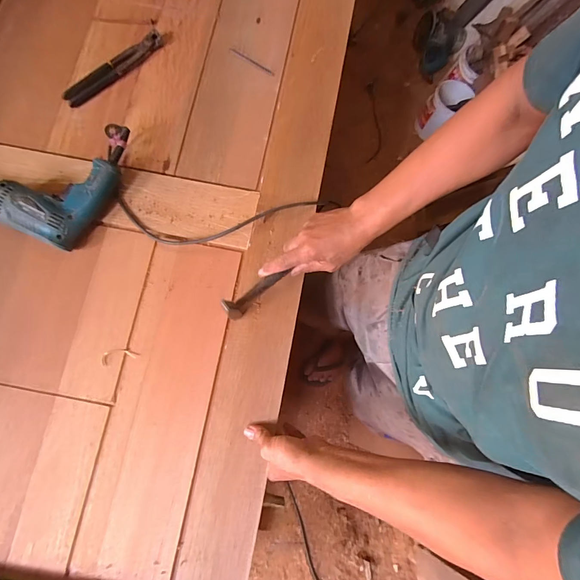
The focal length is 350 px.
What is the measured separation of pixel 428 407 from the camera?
486 mm

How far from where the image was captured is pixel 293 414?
1.31 meters

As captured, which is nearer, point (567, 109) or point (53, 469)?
point (567, 109)

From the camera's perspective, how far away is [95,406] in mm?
554

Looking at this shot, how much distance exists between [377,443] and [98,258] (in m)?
1.14

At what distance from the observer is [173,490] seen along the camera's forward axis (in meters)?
0.54

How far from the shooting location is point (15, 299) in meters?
0.58

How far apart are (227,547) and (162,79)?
824 millimetres

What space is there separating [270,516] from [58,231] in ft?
1.89

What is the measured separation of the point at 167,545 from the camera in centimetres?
52.6

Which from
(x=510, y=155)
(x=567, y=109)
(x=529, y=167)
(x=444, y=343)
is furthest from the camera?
(x=510, y=155)

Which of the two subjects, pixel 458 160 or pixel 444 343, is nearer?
pixel 444 343

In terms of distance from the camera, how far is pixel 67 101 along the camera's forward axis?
2.082 feet

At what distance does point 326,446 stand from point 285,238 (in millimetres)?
337

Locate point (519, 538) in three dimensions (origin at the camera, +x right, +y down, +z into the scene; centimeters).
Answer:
(19.9, 21.5, 31.3)

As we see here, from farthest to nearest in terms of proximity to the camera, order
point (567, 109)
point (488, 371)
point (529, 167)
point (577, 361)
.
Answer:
point (488, 371), point (529, 167), point (567, 109), point (577, 361)

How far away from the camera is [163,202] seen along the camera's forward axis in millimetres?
610

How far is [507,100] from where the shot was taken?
0.39 m

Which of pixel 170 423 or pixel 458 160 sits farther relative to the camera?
pixel 170 423

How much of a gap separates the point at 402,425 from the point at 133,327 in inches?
19.46

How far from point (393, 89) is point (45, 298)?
1699 millimetres

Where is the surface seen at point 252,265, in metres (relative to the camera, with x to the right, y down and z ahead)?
(-0.067, -0.043, 0.606)

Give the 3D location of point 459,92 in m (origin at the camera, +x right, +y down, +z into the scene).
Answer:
(0.738, -0.869, 1.531)
